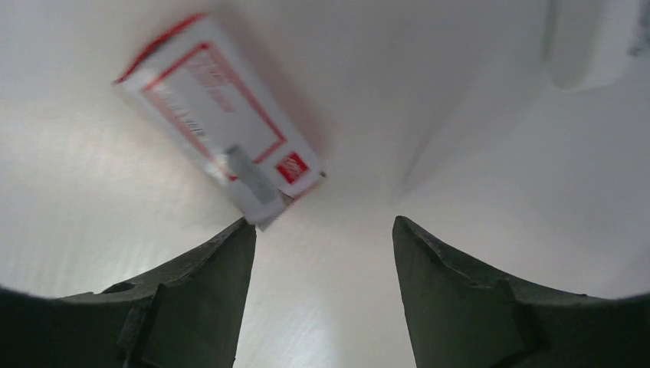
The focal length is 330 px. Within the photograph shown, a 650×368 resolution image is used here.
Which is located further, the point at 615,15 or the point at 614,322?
the point at 615,15

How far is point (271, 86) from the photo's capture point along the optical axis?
12.7 centimetres

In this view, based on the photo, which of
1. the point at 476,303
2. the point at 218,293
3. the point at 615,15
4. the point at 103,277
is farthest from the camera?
the point at 103,277

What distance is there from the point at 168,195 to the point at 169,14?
2.75 inches

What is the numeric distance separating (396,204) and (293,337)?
0.327 feet

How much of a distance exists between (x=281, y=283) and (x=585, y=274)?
0.197 m

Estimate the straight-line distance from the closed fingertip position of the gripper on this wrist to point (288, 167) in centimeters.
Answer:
3.1

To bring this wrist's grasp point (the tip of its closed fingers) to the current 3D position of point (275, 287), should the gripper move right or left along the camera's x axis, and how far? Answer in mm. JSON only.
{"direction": "left", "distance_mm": 25}

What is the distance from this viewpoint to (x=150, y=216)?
0.142 m

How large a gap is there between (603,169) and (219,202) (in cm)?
20.1

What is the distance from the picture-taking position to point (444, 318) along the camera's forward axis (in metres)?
0.085

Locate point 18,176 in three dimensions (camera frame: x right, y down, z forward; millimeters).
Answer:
(-119, -3, 125)

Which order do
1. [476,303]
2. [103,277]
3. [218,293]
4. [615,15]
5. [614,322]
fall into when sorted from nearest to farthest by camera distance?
[614,322] → [476,303] → [218,293] → [615,15] → [103,277]

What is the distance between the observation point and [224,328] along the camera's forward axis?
0.338 ft

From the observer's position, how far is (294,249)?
16.3cm

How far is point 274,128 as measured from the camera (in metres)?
0.127

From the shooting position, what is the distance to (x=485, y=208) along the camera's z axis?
6.84 inches

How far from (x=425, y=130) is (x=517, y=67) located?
48mm

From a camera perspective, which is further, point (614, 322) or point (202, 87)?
point (202, 87)

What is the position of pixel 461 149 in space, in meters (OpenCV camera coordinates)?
(0.063, -0.016, 0.155)

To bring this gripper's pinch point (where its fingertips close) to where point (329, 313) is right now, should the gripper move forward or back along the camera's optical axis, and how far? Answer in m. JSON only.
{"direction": "forward", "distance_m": 0.037}

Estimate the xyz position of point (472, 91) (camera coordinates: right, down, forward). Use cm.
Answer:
(6.3, -4.1, 14.4)

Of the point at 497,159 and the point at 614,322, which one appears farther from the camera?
the point at 497,159

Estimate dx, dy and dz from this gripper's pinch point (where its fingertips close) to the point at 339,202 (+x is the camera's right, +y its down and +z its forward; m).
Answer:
(0.008, -0.008, 0.007)

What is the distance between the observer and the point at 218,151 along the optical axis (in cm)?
12.5

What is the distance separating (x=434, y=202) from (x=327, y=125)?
7.0 centimetres

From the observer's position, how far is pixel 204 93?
11.5 cm
